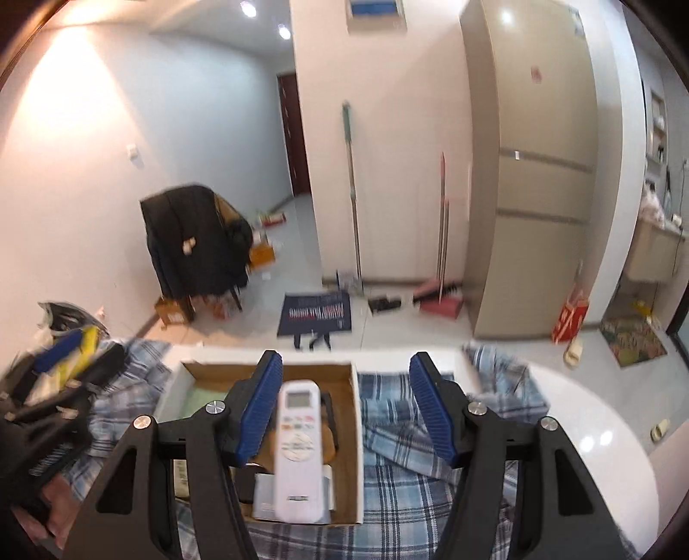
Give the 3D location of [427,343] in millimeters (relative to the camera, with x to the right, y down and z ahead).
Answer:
(441, 292, 1315)

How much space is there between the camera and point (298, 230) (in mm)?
2885

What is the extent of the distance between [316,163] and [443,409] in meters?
1.543

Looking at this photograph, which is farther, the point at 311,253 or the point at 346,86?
the point at 311,253

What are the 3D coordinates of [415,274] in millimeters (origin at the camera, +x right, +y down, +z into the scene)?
(464, -87, 1668)

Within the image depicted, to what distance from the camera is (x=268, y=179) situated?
339.6 cm

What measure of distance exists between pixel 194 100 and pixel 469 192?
2495 millimetres

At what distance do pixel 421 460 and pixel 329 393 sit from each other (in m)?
0.129

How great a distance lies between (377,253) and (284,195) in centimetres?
282.6

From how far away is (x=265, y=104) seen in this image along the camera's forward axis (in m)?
3.006

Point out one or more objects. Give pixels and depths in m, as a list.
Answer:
- cardboard box (354, 414): 0.258 m
- white remote control (298, 448): 0.198 m
- dark blue floor mat (317, 313): 1.613 m

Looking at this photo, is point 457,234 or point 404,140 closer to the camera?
point 404,140

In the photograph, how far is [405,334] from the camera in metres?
1.394

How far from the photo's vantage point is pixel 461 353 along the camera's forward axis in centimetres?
34.6

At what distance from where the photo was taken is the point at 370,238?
5.256ft

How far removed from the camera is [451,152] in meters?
1.215

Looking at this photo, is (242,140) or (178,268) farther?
(242,140)

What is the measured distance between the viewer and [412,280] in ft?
5.578
